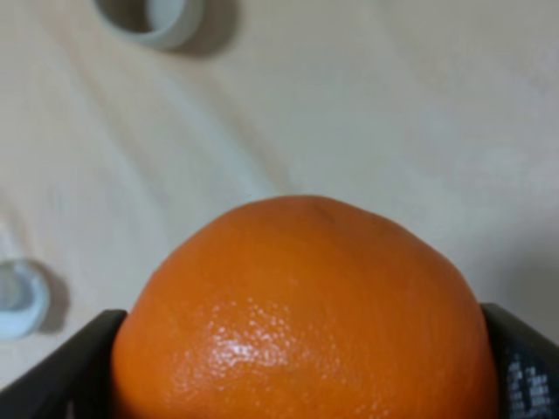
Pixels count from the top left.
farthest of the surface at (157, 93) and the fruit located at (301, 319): The surface at (157, 93).
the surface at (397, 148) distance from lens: 313 mm.
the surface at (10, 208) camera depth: 342 mm.
